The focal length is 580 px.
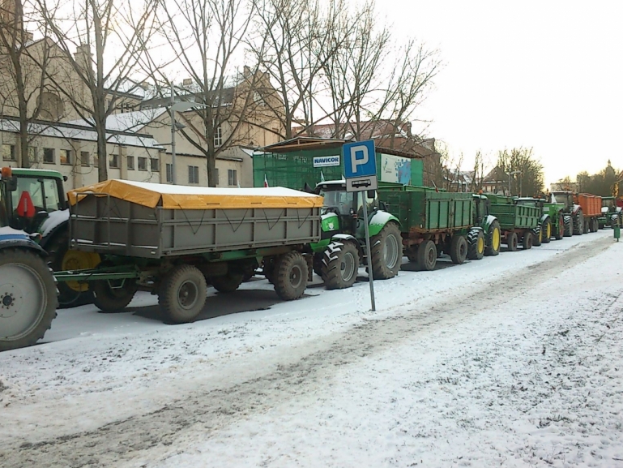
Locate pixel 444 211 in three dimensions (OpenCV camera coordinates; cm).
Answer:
(386, -66, 1693)

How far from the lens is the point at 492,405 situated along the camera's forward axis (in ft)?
16.4

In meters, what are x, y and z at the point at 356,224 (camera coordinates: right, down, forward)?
(1.06, -0.23, 13.61)

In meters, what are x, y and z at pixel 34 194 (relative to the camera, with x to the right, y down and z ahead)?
(-4.73, -0.68, 9.97)

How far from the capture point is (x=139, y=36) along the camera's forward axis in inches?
603

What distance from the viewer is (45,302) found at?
757 cm

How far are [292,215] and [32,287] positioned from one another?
4.79m

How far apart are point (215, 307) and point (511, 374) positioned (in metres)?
6.13

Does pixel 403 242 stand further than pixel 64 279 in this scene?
Yes

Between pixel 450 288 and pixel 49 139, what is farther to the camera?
pixel 49 139

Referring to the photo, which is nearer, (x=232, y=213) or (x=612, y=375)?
(x=612, y=375)

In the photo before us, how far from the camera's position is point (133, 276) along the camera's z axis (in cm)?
889

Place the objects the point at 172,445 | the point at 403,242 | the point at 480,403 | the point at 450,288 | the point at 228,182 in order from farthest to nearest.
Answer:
the point at 228,182
the point at 403,242
the point at 450,288
the point at 480,403
the point at 172,445

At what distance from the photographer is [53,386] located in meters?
5.74

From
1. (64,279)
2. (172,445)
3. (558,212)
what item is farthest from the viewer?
(558,212)

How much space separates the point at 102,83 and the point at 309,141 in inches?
311

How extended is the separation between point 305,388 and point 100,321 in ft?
15.9

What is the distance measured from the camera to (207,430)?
4.56 m

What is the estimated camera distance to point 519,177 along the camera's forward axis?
69.3 meters

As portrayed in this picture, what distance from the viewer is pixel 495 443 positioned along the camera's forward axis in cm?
420

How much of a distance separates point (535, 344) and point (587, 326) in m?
1.51

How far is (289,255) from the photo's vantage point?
1111 cm

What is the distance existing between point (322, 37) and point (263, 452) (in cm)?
2349
